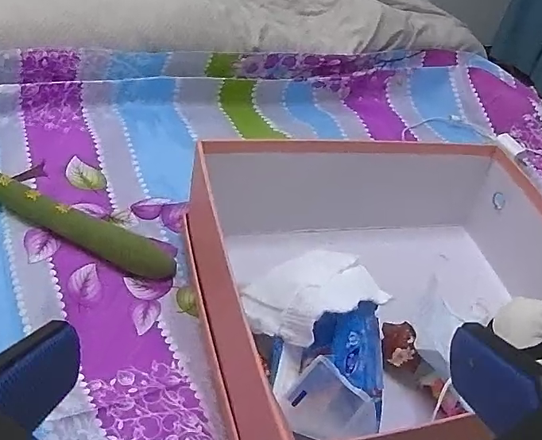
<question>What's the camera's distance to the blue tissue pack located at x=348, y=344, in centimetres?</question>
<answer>The distance between the lens and the blue tissue pack located at x=348, y=344 is 43.1 cm.</answer>
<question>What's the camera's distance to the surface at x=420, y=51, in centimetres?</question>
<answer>The distance between the lens and the surface at x=420, y=51 is 99.2 cm.</answer>
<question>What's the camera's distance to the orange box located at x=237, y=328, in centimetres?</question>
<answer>The distance between the lens and the orange box located at x=237, y=328 is 39.4 cm.</answer>
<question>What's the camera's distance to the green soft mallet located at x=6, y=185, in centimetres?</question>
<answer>The distance between the lens and the green soft mallet located at x=6, y=185 is 55.1 cm.</answer>
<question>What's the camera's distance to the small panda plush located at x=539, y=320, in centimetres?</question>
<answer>The distance between the lens and the small panda plush located at x=539, y=320 is 48.4 cm.</answer>
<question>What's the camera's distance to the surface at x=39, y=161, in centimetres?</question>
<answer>The distance between the lens and the surface at x=39, y=161 is 61.0 cm.</answer>
